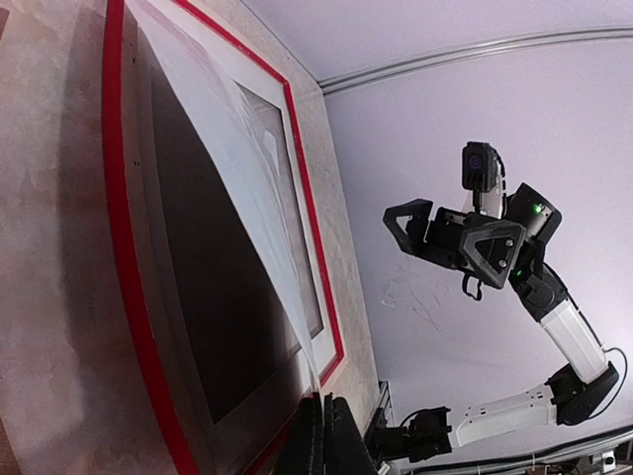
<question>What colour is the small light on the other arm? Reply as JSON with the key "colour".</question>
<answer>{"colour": "green"}</answer>
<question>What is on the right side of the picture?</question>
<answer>It is a robot arm with a gripper.</answer>
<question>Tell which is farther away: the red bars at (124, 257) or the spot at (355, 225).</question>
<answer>spot at (355, 225)</answer>
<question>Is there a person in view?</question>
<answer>No, there isn't.</answer>
